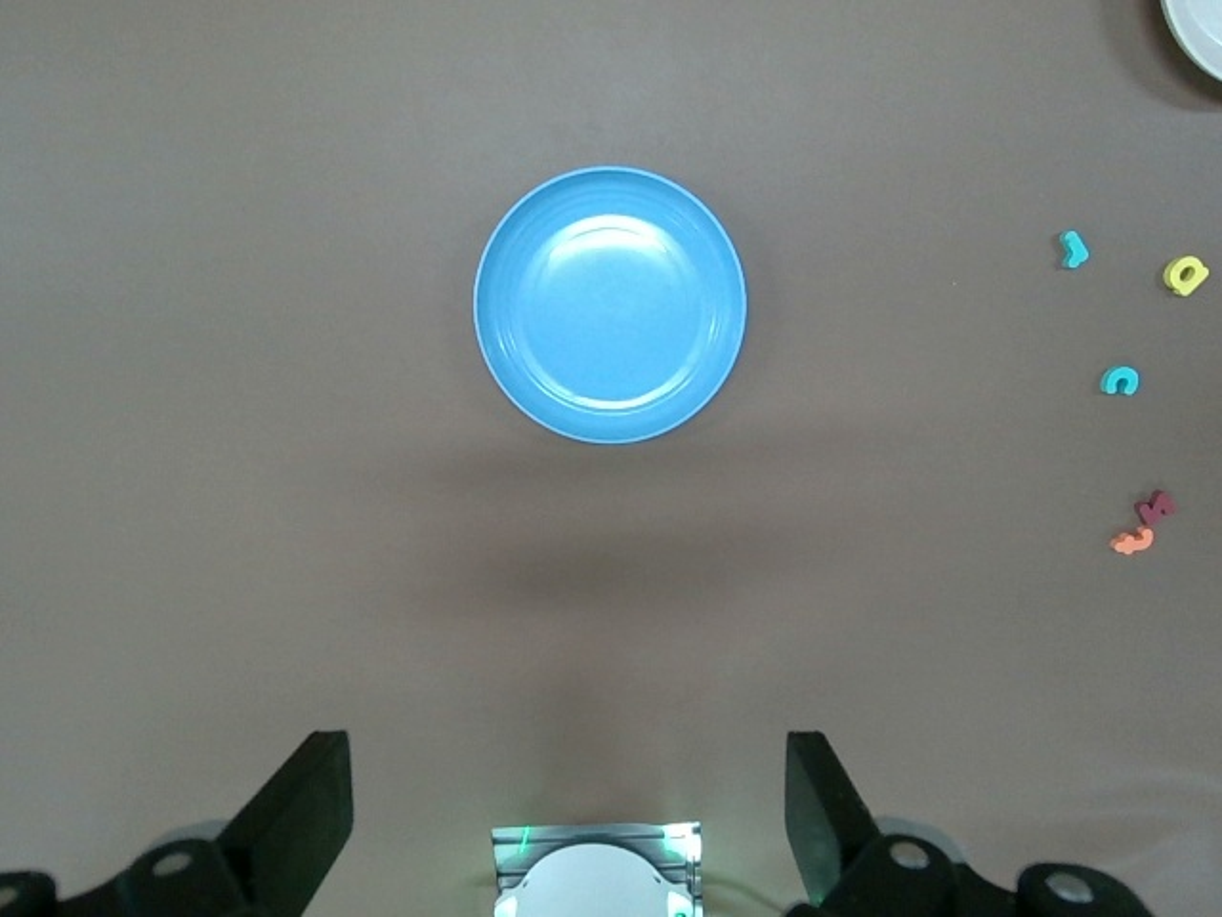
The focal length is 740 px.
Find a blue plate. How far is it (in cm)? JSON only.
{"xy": [608, 304], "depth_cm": 55.1}
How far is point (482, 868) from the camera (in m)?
0.697
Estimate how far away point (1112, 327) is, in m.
0.562
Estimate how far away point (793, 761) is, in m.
0.143
